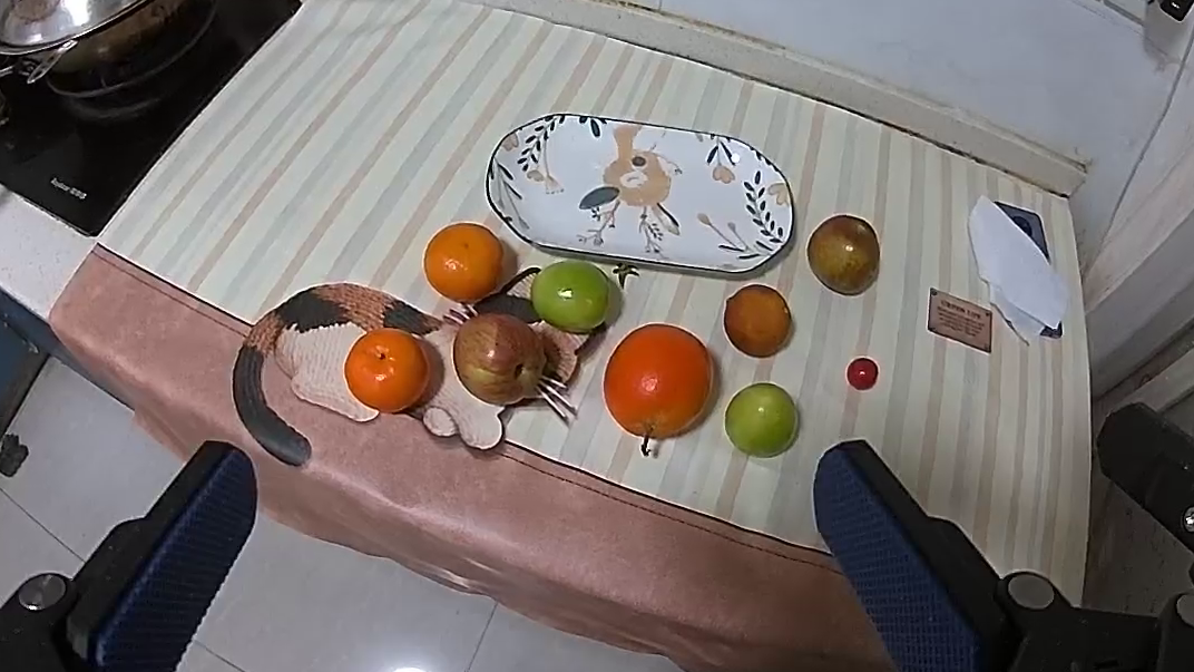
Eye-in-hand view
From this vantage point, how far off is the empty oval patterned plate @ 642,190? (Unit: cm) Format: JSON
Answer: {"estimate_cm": 61.7}
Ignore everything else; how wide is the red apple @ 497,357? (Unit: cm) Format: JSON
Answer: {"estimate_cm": 7.1}
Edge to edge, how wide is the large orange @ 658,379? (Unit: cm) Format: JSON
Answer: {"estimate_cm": 7.8}
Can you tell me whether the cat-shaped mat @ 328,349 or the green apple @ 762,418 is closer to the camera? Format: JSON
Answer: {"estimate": "green apple"}
